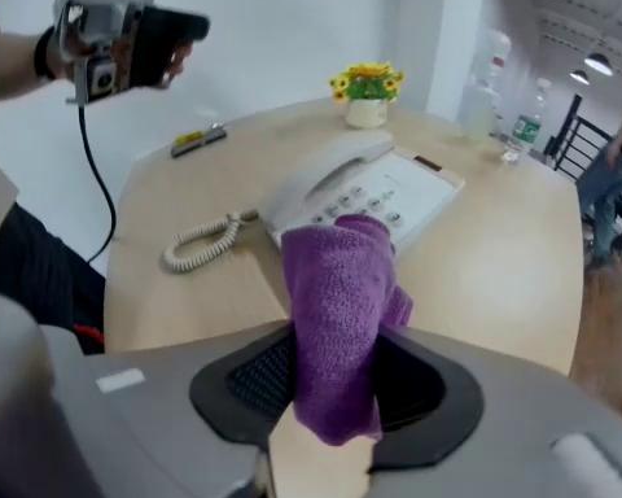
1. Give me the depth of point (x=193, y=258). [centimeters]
23 cm
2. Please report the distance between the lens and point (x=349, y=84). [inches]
14 in
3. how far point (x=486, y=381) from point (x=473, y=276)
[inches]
7 in
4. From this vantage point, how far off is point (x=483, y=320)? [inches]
6 in
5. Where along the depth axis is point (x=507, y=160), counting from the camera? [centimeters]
33 cm
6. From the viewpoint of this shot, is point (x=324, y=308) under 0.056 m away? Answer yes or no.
no
